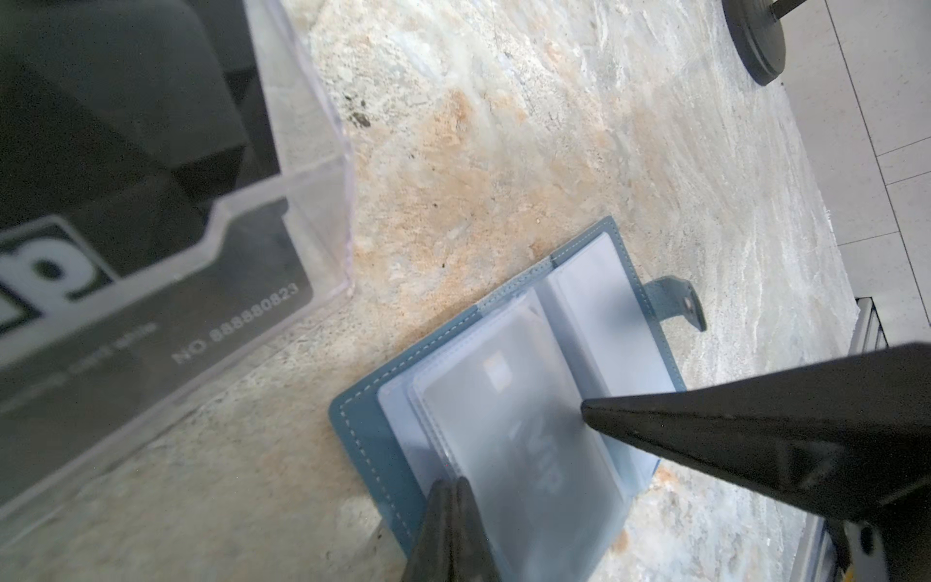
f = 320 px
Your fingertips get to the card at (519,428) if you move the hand 2.5 centimeters to the right, 0.5 centimeters up and 1.9 centimeters forward.
